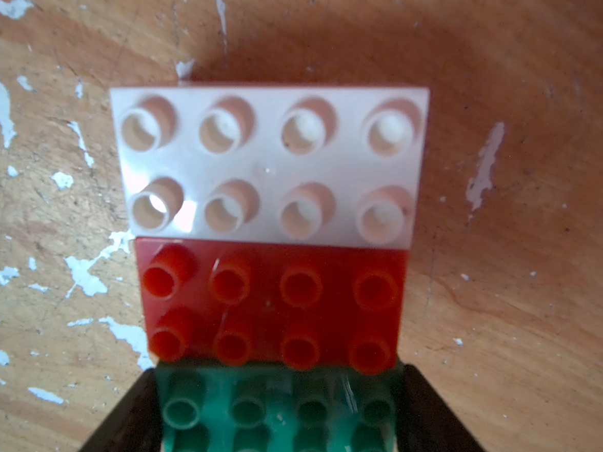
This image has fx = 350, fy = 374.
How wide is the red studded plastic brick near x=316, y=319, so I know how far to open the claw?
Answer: 2.9cm.
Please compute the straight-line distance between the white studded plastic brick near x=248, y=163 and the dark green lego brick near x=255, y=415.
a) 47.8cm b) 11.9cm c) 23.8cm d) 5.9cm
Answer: d) 5.9cm
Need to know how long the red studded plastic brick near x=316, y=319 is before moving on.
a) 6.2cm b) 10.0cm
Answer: a) 6.2cm
